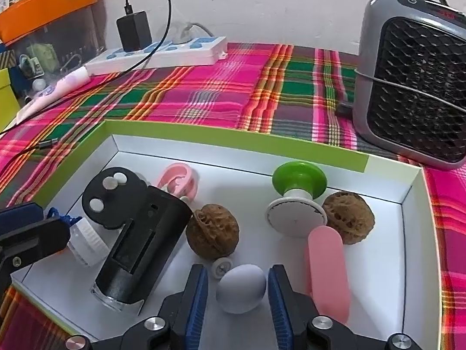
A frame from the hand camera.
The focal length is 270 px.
Q: In the real world, how wide is the walnut (m)? Just the number.
A: 0.028
Q: I'm wondering how far the box lid seen at (414, 218) is from the fan heater seen at (425, 82). In m, please. Just the number.
A: 0.096
Q: Check which of the mushroom-shaped stamp and the egg-shaped ball is farther from the camera.
A: mushroom-shaped stamp
Q: Which is closest to the camera between the walnut and the tablecloth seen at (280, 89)?
A: walnut
Q: Say which is nearer to the lens: the small clip or the power strip.
A: small clip
